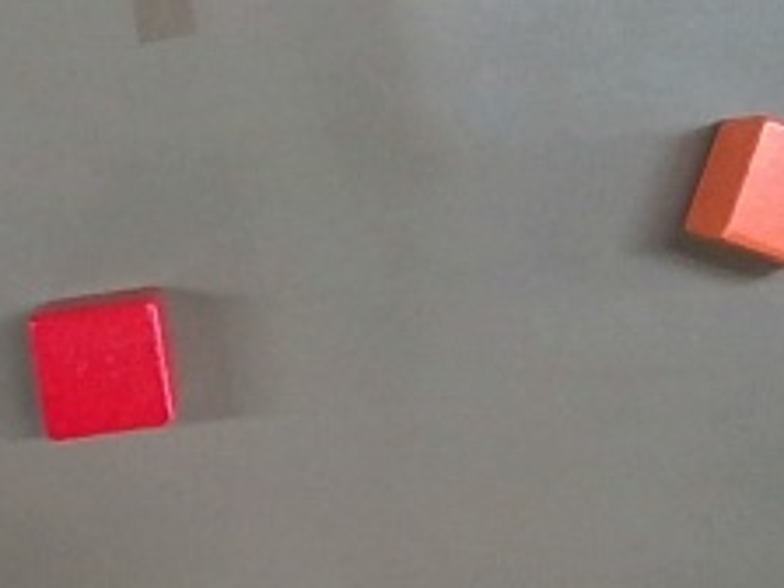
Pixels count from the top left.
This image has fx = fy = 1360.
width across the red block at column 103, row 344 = 5.1 centimetres.
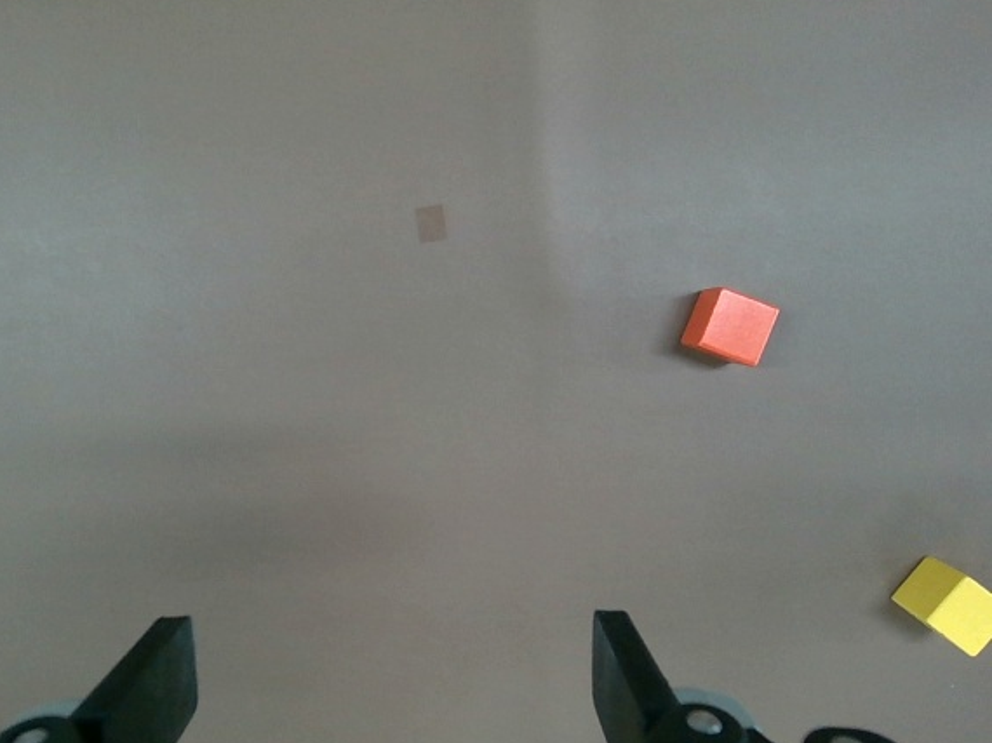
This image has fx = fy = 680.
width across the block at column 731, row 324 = 6.1 centimetres.
